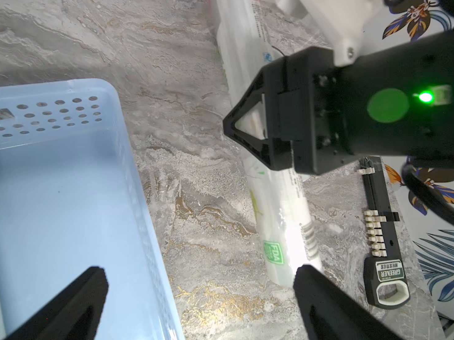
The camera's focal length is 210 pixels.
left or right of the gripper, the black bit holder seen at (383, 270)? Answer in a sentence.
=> Measured against the claw, the black bit holder seen at (383, 270) lies right.
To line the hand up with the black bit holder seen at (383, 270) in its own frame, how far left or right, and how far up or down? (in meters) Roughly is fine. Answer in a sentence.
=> Aligning the claw with the black bit holder seen at (383, 270) in the gripper's own frame takes 0.32 metres to the right and 0.24 metres down.
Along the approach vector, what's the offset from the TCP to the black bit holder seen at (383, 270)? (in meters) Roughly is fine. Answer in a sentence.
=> For the fingertips to be even with the black bit holder seen at (383, 270), the arm must advance 0.18 metres.
